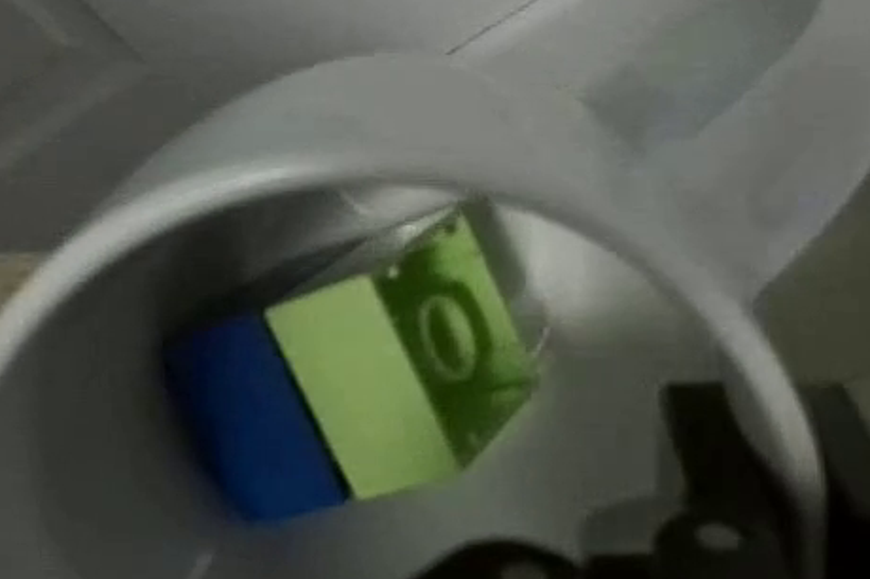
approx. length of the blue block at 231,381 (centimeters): 3.2
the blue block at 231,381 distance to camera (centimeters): 20.3
